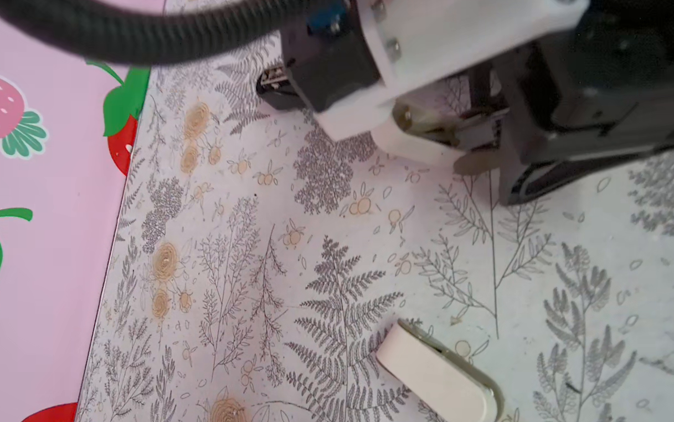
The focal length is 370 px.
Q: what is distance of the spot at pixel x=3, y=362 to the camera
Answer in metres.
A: 0.338 m
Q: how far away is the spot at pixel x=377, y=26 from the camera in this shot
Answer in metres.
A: 0.142 m
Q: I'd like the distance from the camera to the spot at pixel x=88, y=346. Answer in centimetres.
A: 41.8 cm
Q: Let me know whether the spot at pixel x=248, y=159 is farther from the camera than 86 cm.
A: no
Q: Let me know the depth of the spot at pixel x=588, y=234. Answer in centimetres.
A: 21.5 cm
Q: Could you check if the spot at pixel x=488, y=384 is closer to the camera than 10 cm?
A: no
